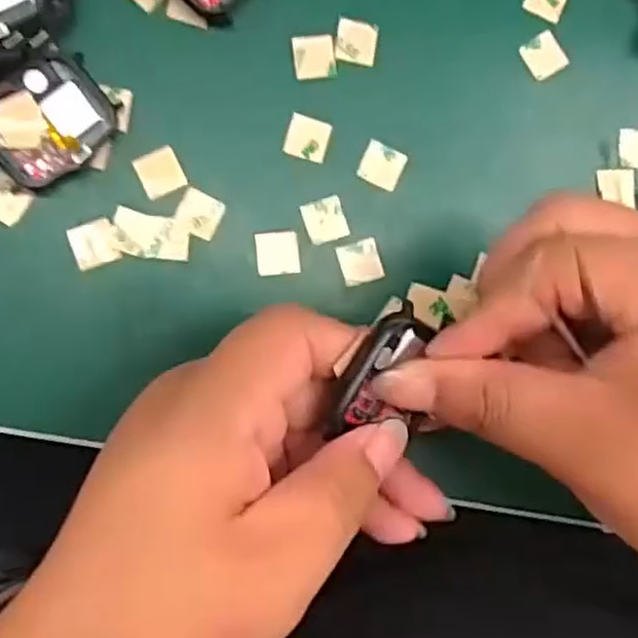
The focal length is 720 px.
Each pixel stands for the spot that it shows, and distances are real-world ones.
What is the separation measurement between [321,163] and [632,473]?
144 millimetres

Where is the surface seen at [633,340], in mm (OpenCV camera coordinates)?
(82, 5, 204)

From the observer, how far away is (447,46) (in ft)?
0.92

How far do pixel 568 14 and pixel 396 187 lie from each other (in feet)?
0.33

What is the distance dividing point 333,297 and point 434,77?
0.09 m

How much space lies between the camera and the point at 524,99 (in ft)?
0.94

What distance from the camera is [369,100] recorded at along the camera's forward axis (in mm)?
274

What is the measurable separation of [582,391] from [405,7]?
0.520 feet

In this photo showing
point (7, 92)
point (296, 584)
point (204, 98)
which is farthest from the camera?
point (204, 98)

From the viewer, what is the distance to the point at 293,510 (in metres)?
0.20

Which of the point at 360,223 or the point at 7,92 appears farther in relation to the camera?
the point at 360,223

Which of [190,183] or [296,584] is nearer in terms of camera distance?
[296,584]

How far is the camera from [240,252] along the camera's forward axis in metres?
0.27

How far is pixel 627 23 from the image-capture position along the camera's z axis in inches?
11.57

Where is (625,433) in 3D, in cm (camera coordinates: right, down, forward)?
(8.0, 2.9, 20.6)

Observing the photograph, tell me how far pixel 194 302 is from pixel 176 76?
8.4 cm

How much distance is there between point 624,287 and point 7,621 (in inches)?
7.63

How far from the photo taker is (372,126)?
0.899ft

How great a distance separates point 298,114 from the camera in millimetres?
267

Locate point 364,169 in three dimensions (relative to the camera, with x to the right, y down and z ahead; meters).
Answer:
(0.016, -0.058, 0.273)

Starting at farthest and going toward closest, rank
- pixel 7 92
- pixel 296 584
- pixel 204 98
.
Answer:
pixel 204 98
pixel 7 92
pixel 296 584

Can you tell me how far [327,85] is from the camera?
27.0 centimetres
